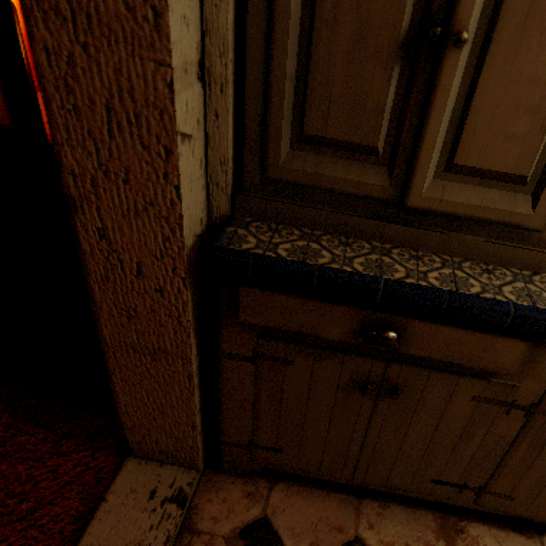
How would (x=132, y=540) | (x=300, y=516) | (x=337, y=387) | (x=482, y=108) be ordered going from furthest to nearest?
1. (x=300, y=516)
2. (x=132, y=540)
3. (x=337, y=387)
4. (x=482, y=108)

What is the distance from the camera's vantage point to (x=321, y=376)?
3.50ft

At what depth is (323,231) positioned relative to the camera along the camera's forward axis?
1019mm

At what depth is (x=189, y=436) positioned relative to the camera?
128cm

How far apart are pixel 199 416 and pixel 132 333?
12.6 inches

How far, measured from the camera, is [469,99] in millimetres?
805

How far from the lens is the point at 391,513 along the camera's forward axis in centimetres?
129

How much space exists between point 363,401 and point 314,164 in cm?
57

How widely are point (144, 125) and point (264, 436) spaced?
0.83m

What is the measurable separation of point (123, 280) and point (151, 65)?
438mm

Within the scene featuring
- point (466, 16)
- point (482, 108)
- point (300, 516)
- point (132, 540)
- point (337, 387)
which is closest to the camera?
point (466, 16)

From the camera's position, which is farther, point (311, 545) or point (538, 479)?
point (311, 545)

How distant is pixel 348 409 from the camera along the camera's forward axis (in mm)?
1108

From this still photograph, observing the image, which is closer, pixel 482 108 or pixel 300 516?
pixel 482 108

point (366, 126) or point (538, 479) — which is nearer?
point (366, 126)

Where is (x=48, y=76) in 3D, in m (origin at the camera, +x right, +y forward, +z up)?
(-0.35, 0.81, 0.30)

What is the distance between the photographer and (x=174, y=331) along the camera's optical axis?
1067 millimetres

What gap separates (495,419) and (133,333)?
2.87 ft

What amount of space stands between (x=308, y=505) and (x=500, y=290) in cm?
87

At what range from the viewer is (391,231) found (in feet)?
3.21

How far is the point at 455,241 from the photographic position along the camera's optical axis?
0.95 m

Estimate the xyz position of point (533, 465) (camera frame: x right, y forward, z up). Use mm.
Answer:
(670, 1059, -494)

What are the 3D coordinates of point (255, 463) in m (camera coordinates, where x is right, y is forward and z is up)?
(-0.05, 1.33, -0.57)
